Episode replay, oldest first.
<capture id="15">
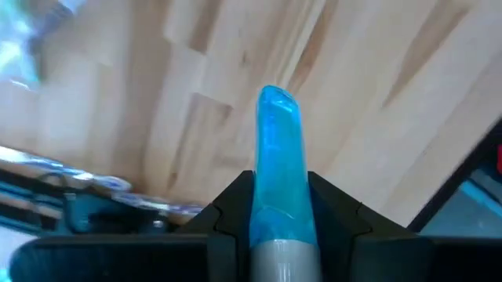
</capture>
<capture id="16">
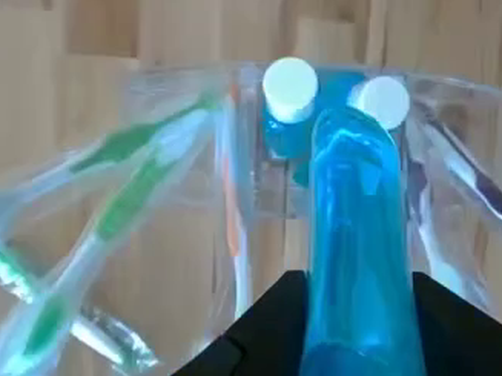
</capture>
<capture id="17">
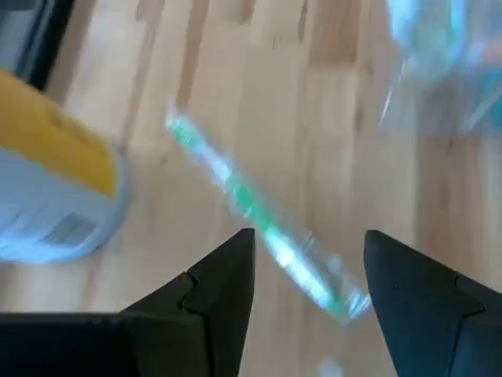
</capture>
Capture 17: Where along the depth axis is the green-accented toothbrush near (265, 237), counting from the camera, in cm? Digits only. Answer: 23.4
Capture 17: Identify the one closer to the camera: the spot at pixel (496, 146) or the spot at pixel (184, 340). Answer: spot at pixel (184, 340)
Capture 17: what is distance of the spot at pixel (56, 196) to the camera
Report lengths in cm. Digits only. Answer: 20.4
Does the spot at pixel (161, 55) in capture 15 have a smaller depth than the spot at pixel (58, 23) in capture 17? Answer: Yes.
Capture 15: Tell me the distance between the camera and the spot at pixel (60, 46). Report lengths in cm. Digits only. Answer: 24.0
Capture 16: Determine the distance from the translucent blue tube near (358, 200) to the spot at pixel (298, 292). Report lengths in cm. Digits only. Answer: 2.2
